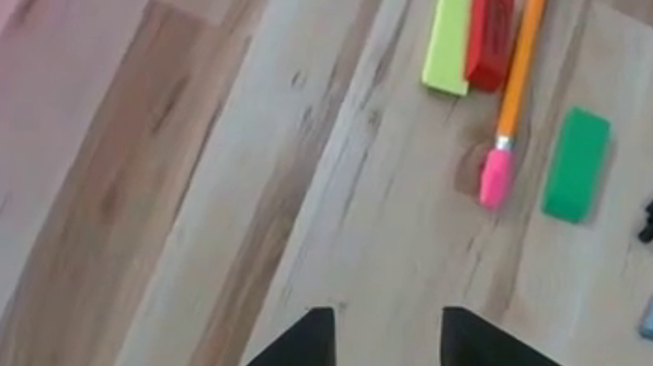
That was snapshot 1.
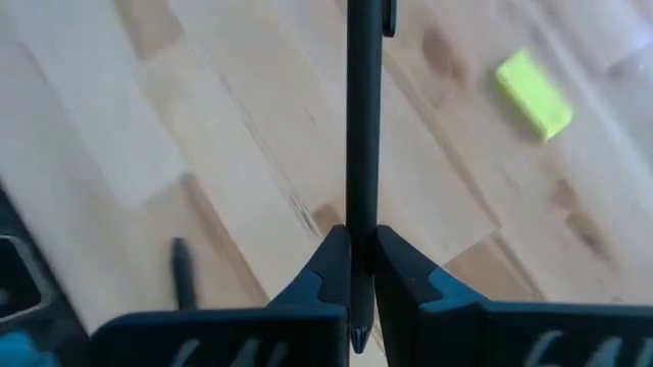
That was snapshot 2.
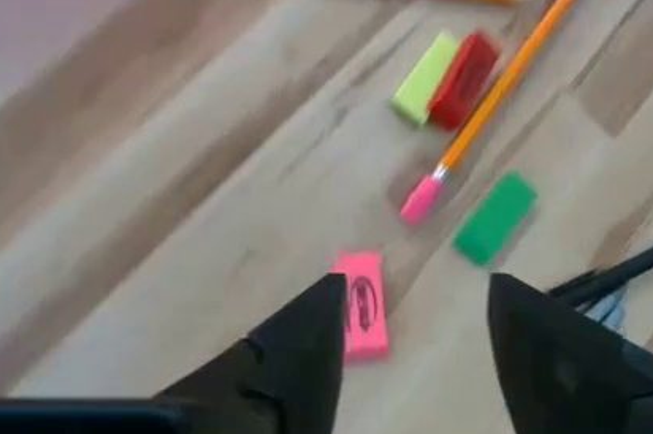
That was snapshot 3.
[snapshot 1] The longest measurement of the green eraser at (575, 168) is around 5cm.
